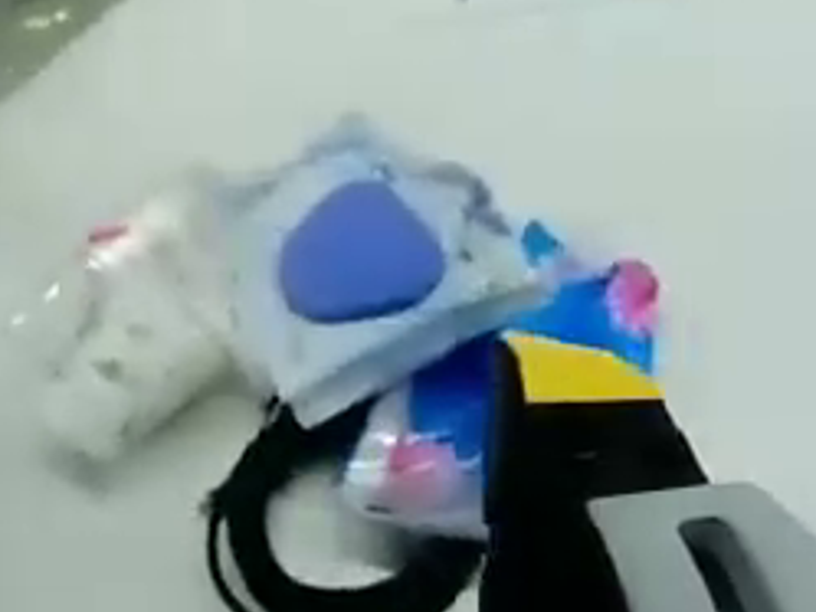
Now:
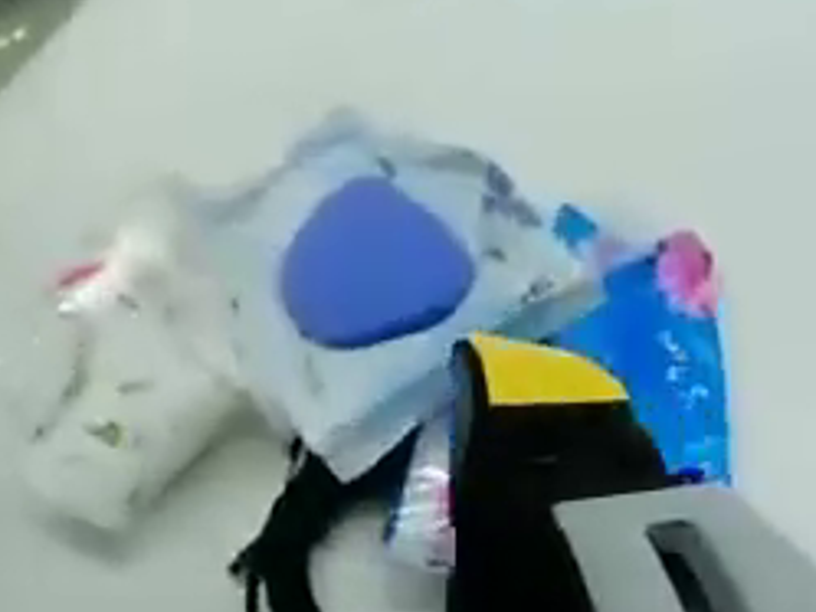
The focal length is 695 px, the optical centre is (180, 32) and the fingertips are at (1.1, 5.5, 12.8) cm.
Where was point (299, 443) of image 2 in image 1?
[276, 400]
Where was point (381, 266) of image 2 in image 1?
[368, 258]
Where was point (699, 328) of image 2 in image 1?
[637, 346]
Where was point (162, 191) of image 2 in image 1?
[186, 173]
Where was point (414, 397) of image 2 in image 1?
[373, 368]
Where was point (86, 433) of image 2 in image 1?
[92, 369]
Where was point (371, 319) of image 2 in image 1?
[351, 300]
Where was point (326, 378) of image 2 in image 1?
[305, 346]
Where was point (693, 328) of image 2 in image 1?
[631, 345]
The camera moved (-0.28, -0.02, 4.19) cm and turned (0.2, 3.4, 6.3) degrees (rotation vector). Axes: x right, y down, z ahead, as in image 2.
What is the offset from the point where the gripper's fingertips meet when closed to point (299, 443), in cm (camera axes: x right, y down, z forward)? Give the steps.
Match in image 1: (276, 400)
Lens distortion: too large to triangulate
Depth by eye ~ 23.2 cm
Right of the camera ~ 4.6 cm
Down from the camera ~ 15.9 cm
From the fingertips = (right, down, depth) - fingertips = (4.6, 15.9, 23.2) - (1.1, 5.5, 12.8) = (3.5, 10.4, 10.4) cm
Between the fingers? no
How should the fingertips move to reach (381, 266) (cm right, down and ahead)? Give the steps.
Match in image 1: (368, 258)
Lens distortion: significant, but it mostly cancels in the depth
Corrected for the turn = (368, 258) rotated by (-0.2, -3.4, -6.3) degrees = (348, 238)
Shift in x = 348 - 381 = -33 px
Pixels from centre = 348 - 180 = 168 px
Depth = (focal length * move right - pixels from centre * move ahead) / shift = (695 * (-0.28) - 168 * 4.19) / (-33) = (-194.6 - 703.92) / (-33) = -898.52 / (-33) = 27.2 cm
Right of the camera ~ 8.4 cm
Down from the camera ~ 9.9 cm
From the fingertips = (right, down, depth) - fingertips = (8.4, 9.9, 27.2) - (1.1, 5.5, 12.8) = (7.3, 4.4, 14.4) cm
Between the fingers? no
